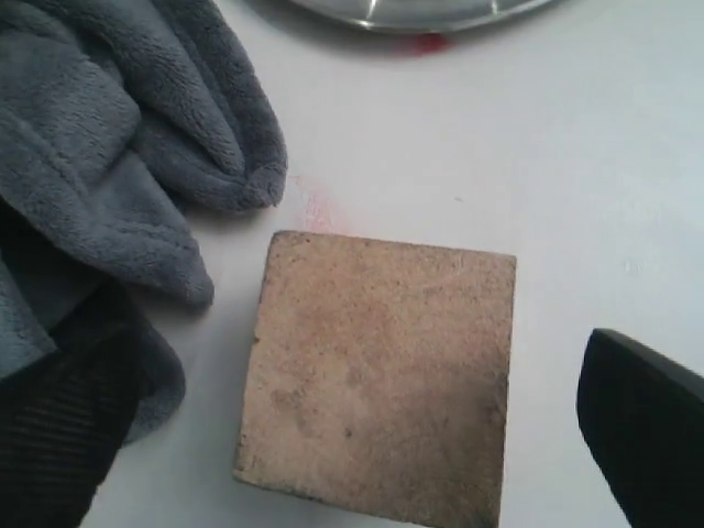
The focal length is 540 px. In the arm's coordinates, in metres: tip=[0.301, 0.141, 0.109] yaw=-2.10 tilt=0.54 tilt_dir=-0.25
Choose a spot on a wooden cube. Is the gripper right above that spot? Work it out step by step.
Wooden cube: pixel (380, 375)
Where the gripper would land: (373, 379)
Offset right in the image ≈ 0.002 m
Offset up in the image ≈ 0.001 m
Image right, in the arm's axes = (cos(yaw), sin(yaw)) = (cos(-2.10), sin(-2.10)) = (-0.505, -0.863)
Image up, in the arm's axes = (-sin(yaw), cos(yaw)) = (0.863, -0.505)
Move = offset right × image right + offset up × image up = 0.002 × (-0.505, -0.863) + 0.001 × (0.863, -0.505) = (0.000, -0.002) m
Goal = tip + move = (0.301, 0.141) + (0.000, -0.002) = (0.301, 0.139) m
Distance to move = √(0.000² + (-0.002)²) = 0.002 m
Lined up (within 0.02 m)? 0.002 < 0.02, so yes
